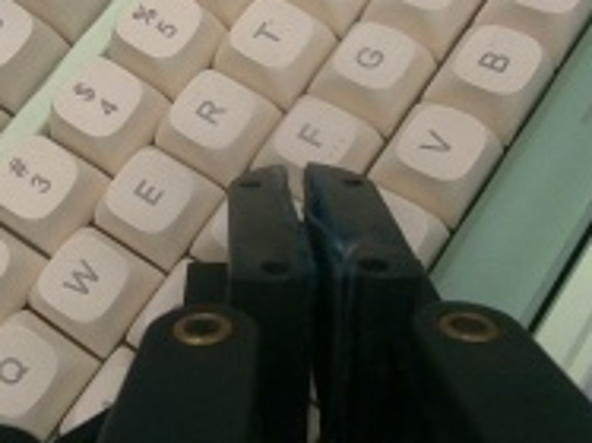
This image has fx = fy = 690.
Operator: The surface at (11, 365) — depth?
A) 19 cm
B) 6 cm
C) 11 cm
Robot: C) 11 cm
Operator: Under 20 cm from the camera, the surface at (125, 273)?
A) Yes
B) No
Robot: A) Yes
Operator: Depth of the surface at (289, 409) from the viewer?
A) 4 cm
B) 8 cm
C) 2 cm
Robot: B) 8 cm
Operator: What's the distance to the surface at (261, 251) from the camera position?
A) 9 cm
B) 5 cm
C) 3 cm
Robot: A) 9 cm
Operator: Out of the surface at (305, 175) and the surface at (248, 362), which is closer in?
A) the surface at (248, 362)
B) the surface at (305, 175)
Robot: A) the surface at (248, 362)
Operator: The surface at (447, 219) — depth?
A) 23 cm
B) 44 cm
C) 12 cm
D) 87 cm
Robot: C) 12 cm
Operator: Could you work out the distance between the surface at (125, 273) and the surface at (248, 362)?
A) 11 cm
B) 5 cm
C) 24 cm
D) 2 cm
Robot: B) 5 cm
